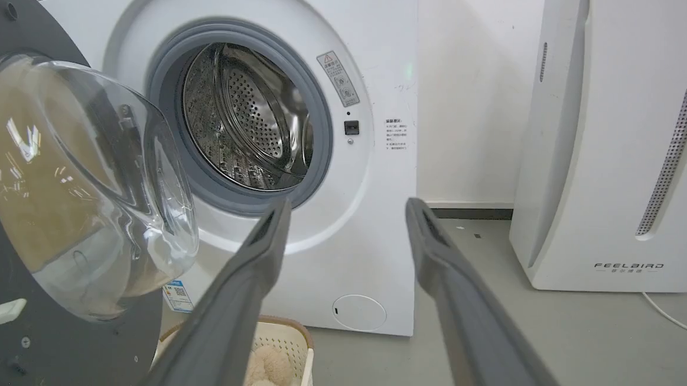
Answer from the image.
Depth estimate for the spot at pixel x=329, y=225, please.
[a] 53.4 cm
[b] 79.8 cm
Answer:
a
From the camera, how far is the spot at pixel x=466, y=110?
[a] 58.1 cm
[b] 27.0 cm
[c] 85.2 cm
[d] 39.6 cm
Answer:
c
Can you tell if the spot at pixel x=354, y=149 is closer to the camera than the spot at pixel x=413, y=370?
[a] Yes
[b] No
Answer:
a
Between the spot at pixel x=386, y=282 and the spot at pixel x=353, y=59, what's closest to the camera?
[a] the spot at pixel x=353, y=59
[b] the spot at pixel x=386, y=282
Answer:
a
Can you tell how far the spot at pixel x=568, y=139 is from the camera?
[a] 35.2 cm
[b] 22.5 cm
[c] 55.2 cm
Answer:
c
